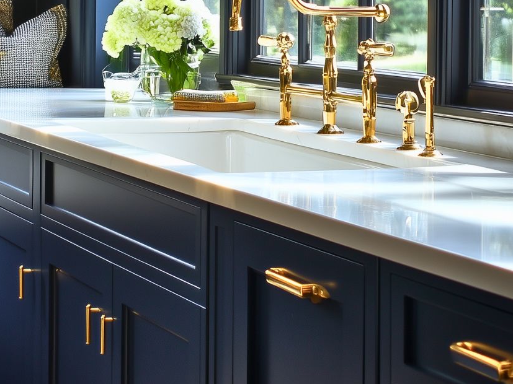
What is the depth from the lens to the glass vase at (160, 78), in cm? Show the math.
Opposite edges: (140, 73), (198, 73)
Physical size across the line of sight ≈ 15.9 cm
Size in pixels = 198 - 140 = 58 px
Focal length ≈ 1240 px
Distance from the camera = focal length · physical size / size in pixels = 1240 · 15.9 / 58 = 339.9 cm
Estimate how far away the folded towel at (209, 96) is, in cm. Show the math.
Opposite edges: (172, 95), (238, 96)
Physical size across the line of sight ≈ 16.4 cm
Size in pixels = √((238 - 172)² + (96 - 95)²) = 66 px
Distance from the camera = focal length · physical size / size in pixels = 1240 · 16.4 / 66 = 308.1 cm
